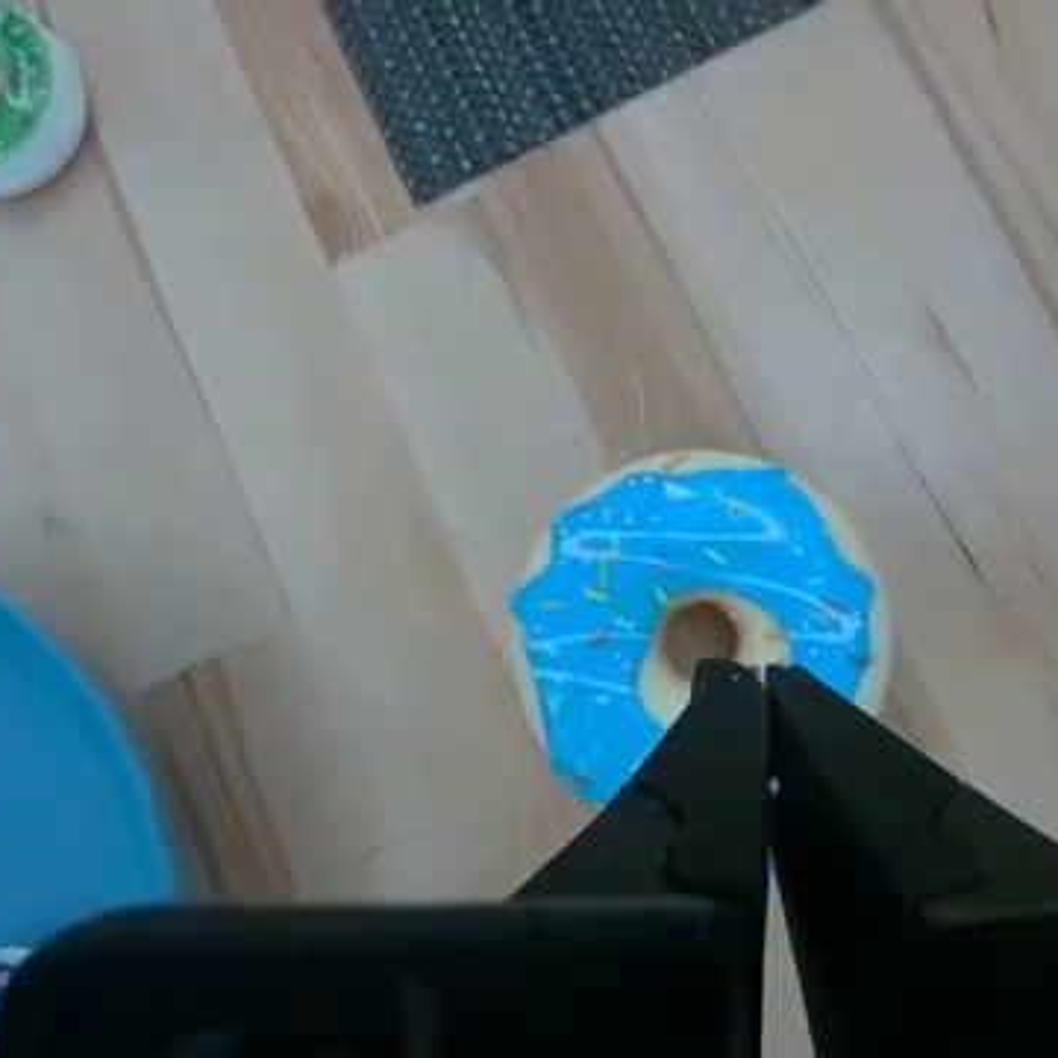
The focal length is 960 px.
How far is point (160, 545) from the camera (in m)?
0.24
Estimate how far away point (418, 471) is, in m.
0.24
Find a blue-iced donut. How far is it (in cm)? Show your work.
Location: (697, 527)
Opposite edges: (523, 665), (863, 549)
Apparent span = sqrt((863 - 523)^2 + (665 - 549)^2) = 359 px
Real span ≈ 7.5 cm
Depth = focal length * real span / apparent span = 960 * 7.5 / 359 = 20.1 cm
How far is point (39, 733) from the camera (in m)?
0.23
